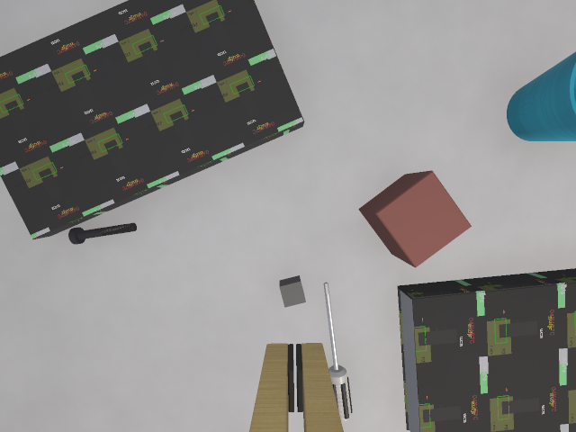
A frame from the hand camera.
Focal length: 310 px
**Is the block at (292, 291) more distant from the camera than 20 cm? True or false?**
true

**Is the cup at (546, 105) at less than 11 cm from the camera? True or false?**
false

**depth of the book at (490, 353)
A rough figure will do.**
27 cm

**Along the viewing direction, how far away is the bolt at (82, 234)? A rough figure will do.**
28 cm

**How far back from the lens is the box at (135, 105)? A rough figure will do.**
26 cm

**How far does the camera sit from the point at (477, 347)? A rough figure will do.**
27 cm

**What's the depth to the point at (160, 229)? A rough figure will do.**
29 cm

